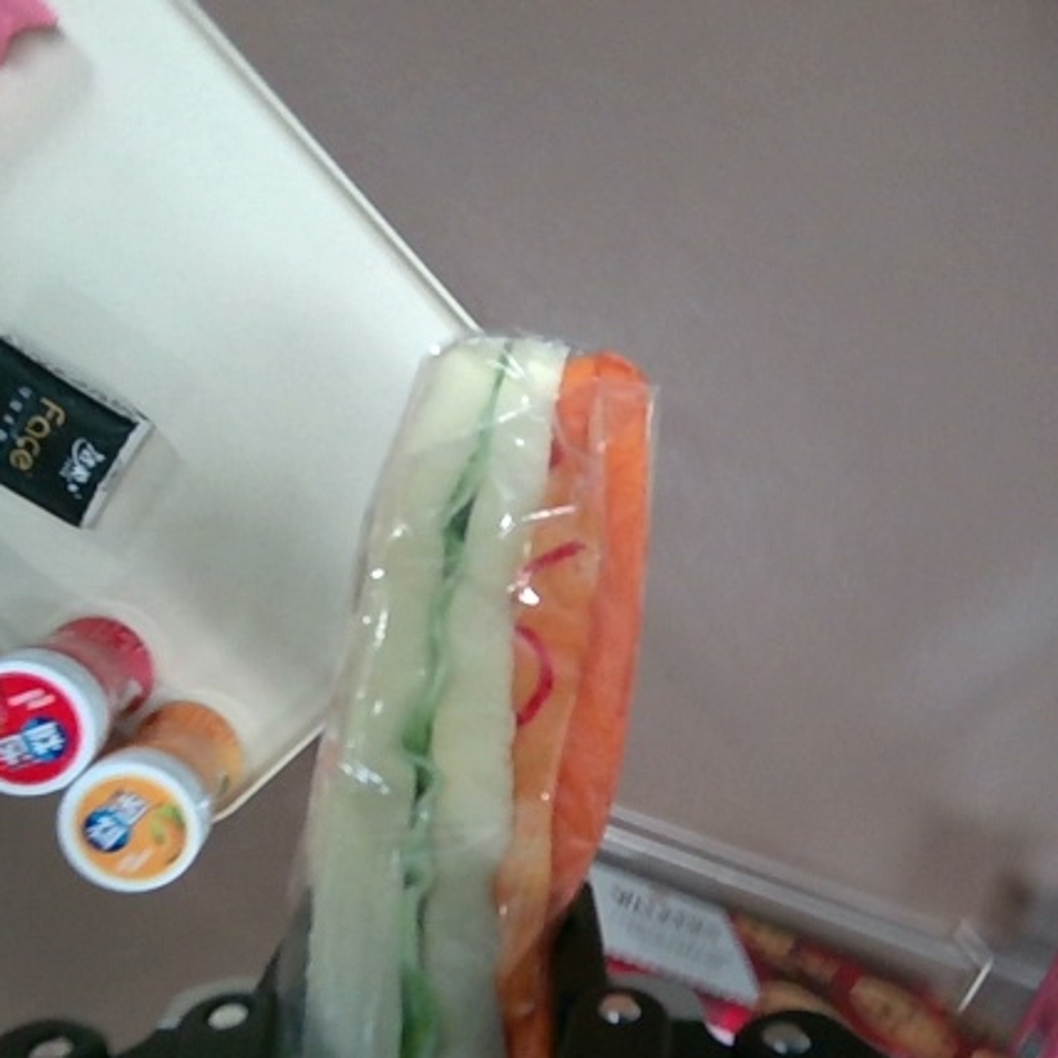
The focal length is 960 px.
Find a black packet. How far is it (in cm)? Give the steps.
Pixel: (53, 440)
Edges: (5, 485), (63, 381)
Apparent span = √((63 − 5)² + (485 − 381)²) = 119 px
Actual span ≈ 5.0 cm
Distance = focal length × actual span / apparent span = 960 × 5.0 / 119 = 40.3 cm
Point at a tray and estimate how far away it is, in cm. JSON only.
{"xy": [120, 209], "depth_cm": 40.3}
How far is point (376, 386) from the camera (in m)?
0.42
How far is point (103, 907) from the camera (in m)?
0.47
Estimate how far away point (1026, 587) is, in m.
0.46
